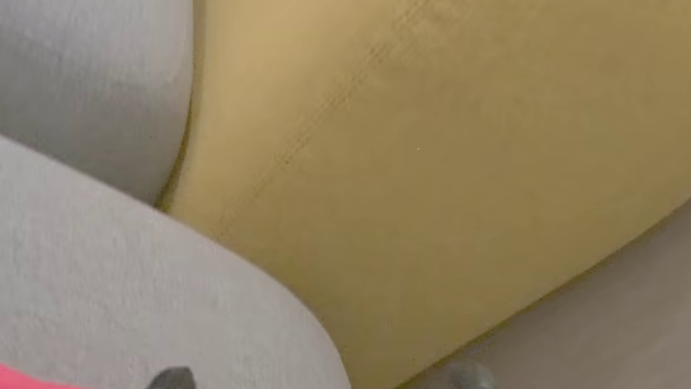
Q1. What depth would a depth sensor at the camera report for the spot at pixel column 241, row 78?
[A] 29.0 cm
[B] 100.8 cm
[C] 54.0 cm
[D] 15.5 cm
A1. [C]

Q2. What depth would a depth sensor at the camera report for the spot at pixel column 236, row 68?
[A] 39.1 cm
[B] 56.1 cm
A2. [B]

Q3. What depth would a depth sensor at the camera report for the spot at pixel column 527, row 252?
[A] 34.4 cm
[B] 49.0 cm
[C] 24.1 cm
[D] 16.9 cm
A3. [B]

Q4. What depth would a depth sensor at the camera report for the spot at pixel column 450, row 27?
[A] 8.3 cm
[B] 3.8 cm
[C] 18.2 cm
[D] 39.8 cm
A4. [D]

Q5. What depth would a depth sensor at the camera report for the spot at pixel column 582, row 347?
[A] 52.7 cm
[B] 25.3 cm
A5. [A]

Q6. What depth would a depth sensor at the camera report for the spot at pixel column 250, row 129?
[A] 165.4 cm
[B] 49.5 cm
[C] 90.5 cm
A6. [B]

